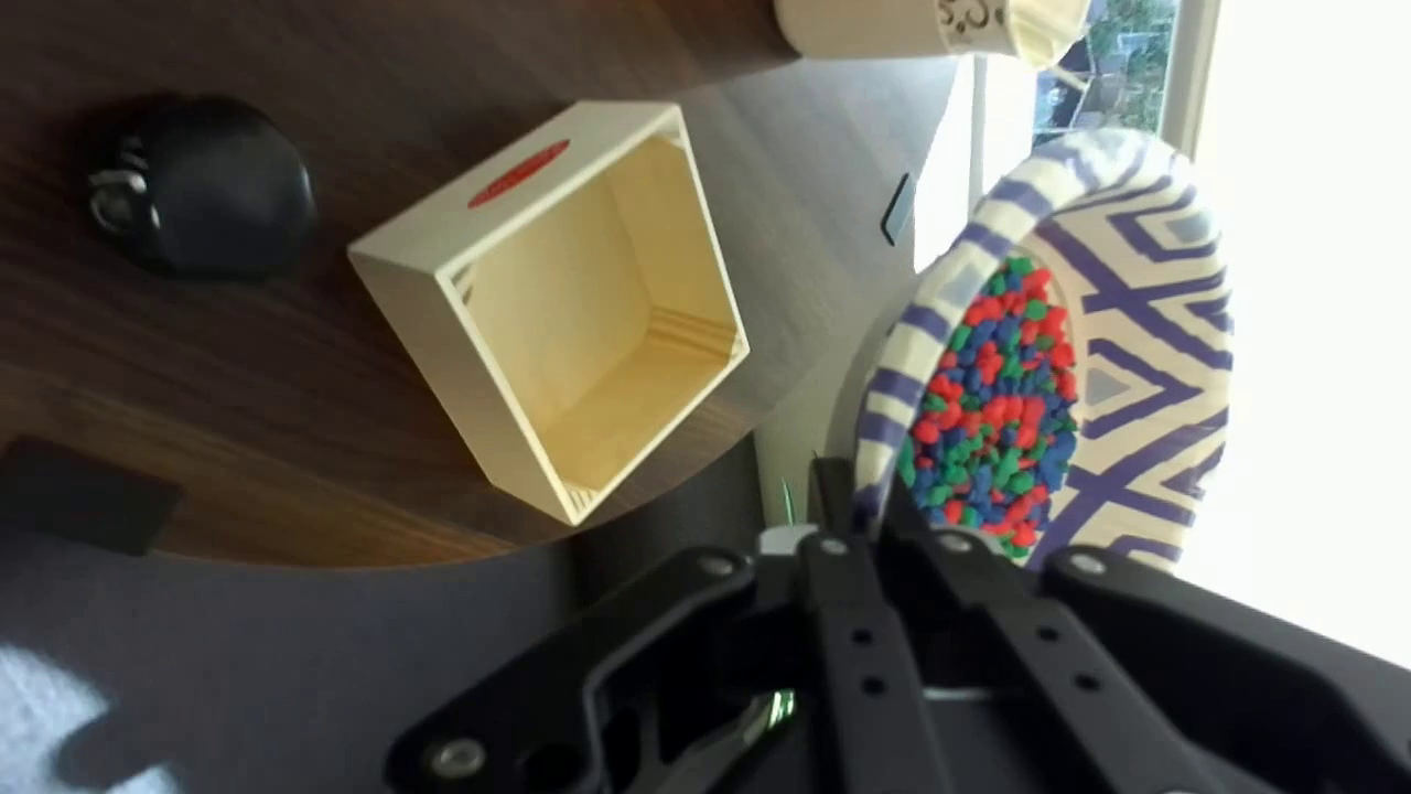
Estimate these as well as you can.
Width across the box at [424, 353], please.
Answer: 14.2 cm, roughly.
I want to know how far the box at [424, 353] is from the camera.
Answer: The depth is 32.4 cm.
